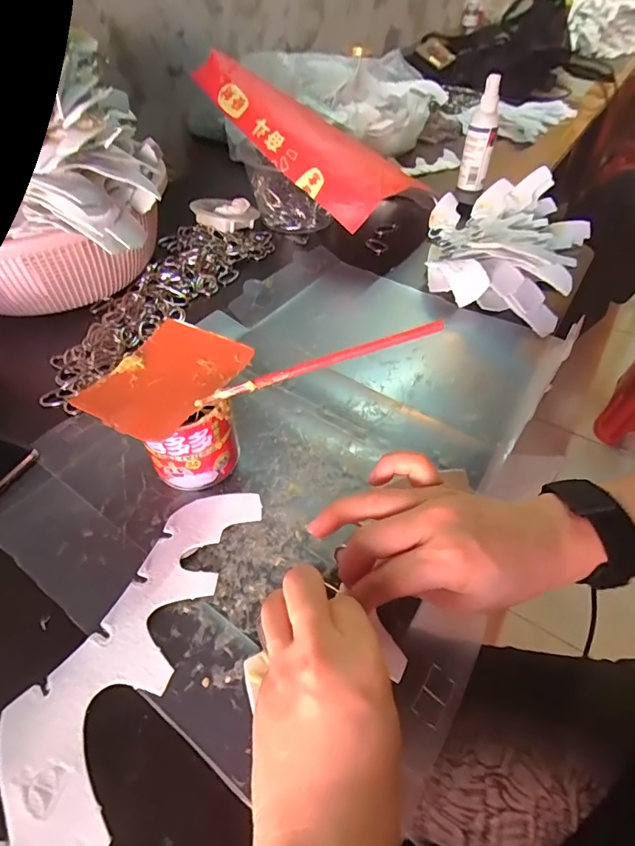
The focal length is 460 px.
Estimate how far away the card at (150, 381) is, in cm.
30.9
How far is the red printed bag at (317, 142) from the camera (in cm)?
54.0
